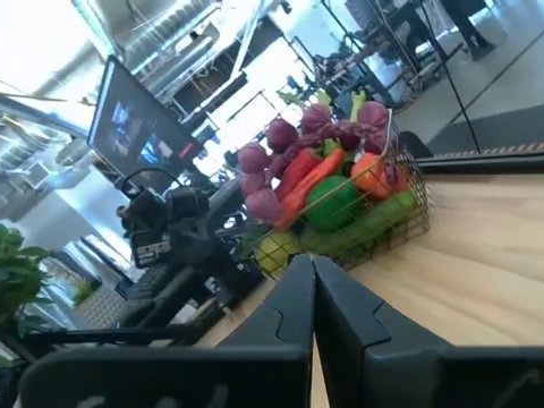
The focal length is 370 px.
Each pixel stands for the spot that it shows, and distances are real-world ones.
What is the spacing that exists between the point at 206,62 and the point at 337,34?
5.768 feet

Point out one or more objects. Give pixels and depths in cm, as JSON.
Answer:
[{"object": "basket", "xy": [402, 215], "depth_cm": 47.1}]

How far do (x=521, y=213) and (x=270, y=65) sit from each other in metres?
4.922

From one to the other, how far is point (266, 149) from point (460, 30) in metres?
4.376

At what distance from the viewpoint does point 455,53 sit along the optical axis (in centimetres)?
408.5

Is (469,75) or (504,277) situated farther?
(469,75)

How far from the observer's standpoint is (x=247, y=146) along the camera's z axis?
54.5 cm

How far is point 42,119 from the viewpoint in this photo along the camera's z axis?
3.863m

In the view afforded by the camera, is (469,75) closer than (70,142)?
Yes

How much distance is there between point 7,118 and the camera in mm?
3911

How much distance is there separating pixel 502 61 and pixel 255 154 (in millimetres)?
3772

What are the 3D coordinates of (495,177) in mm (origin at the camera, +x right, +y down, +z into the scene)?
(283, -34, 454)

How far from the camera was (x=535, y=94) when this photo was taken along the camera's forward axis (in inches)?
96.21

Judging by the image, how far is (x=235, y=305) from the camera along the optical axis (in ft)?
2.476

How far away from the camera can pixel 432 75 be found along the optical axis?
421.9cm

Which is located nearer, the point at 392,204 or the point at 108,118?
the point at 392,204

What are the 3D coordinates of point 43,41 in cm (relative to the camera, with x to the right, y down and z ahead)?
(-226.7, -161.6, 368.1)

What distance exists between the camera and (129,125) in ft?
4.056
